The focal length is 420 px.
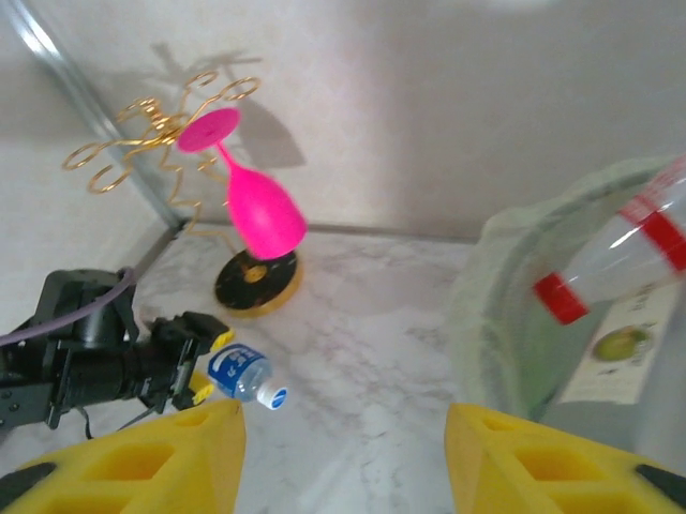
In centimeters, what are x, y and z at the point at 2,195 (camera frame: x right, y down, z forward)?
(-54.5, -10.4, 66.9)

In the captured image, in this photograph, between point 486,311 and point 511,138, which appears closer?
point 486,311

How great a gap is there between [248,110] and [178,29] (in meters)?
0.137

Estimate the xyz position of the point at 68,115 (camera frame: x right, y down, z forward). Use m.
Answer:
(-0.489, -0.259, 0.744)

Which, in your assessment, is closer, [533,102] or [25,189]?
[533,102]

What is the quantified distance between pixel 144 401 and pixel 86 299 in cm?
15.7

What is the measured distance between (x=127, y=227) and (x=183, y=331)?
1.716ft

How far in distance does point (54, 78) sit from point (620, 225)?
85.8 cm

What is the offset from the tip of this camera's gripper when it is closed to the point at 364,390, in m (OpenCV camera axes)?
(0.027, 0.125, 0.431)

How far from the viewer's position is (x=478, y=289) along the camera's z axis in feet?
0.781

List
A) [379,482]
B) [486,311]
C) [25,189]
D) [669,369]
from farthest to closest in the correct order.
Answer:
[25,189] > [379,482] > [486,311] > [669,369]

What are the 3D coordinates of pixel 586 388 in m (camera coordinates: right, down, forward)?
(0.111, 0.058, 0.190)

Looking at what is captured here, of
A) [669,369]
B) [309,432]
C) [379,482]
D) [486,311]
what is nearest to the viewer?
[669,369]

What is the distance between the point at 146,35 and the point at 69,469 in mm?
689

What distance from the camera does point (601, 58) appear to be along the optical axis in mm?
412

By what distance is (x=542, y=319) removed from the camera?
0.251 metres

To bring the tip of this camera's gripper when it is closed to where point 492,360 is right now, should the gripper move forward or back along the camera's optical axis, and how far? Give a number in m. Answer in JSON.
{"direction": "forward", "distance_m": 0.111}

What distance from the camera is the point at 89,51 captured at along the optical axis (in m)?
0.670

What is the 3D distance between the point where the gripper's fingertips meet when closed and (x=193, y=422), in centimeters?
3.2

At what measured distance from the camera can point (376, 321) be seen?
590mm

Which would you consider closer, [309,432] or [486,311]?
[486,311]

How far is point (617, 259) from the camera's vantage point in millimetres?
229

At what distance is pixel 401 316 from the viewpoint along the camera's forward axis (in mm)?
584

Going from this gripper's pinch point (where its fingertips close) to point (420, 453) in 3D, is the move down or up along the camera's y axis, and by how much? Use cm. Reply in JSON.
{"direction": "down", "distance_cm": 17.3}

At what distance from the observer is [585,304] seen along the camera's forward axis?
0.241 m

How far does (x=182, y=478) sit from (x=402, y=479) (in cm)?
43.8

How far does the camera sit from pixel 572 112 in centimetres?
46.2
